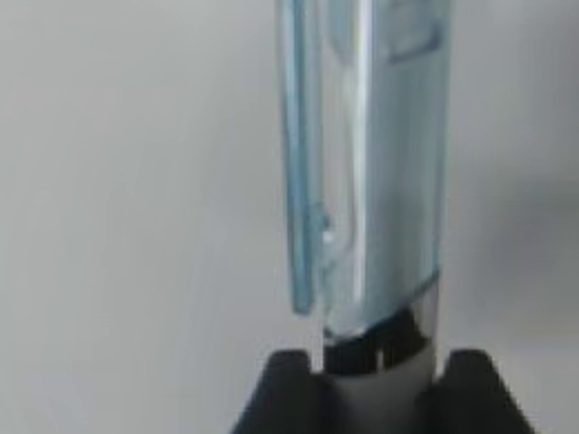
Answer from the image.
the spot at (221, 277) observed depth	14 cm
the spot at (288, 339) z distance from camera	14 cm
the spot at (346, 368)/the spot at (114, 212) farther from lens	The spot at (114, 212)
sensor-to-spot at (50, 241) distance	14 cm
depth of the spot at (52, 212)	14 cm
